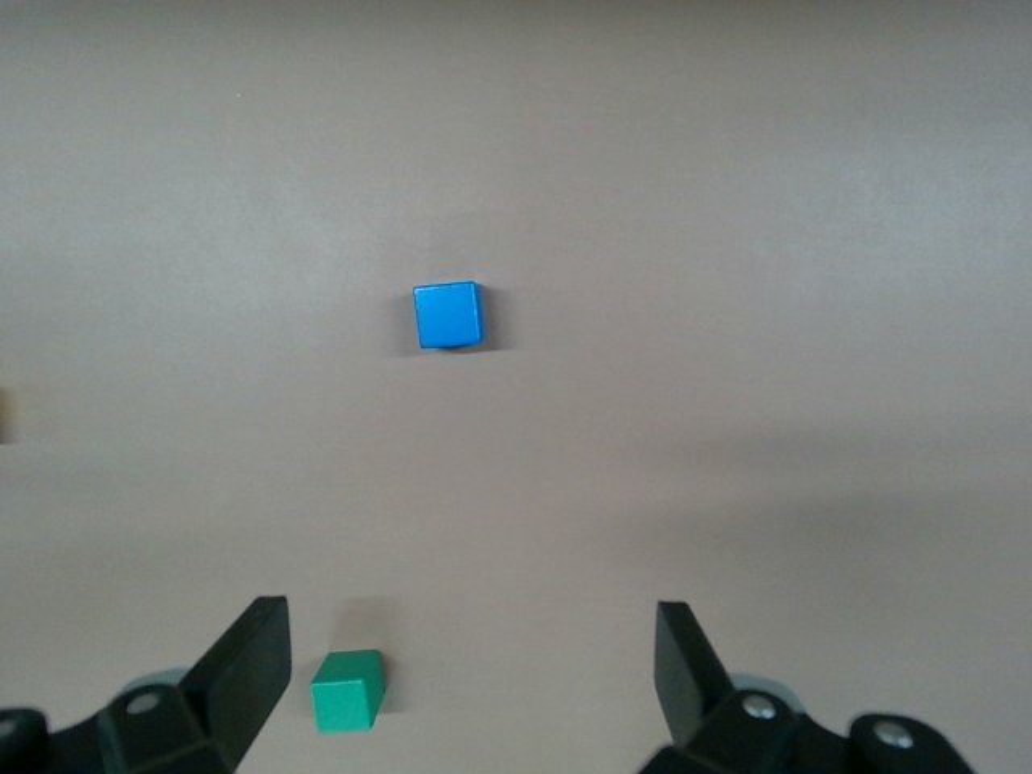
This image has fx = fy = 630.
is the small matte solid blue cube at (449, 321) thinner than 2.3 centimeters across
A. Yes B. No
B. No
